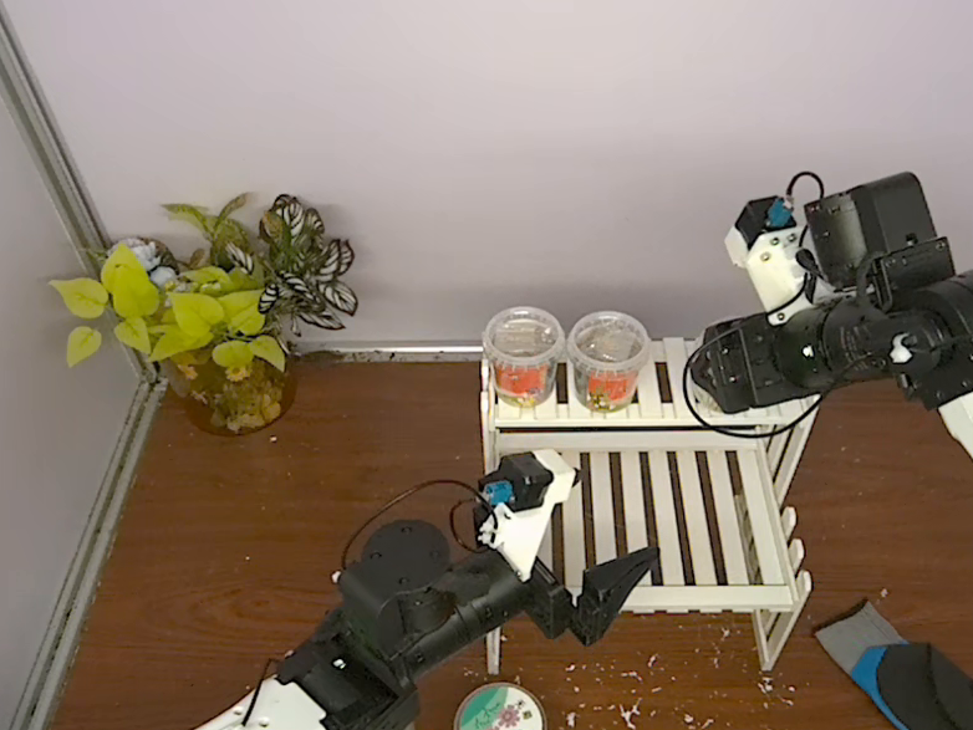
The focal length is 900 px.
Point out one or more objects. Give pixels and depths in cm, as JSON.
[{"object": "clear container red seeds", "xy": [524, 343], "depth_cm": 76.8}, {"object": "green potted plant", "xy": [220, 316], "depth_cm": 97.8}, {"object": "black blue garden glove", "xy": [915, 678], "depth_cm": 92.3}]
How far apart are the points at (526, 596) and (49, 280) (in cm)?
66.1
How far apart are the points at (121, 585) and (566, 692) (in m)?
0.522
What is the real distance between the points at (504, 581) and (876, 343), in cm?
29.8
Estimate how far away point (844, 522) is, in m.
1.065
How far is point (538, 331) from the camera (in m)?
0.785
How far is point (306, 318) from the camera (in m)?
1.020
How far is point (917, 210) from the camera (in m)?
0.533
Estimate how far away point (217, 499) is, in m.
1.106
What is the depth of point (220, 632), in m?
0.979
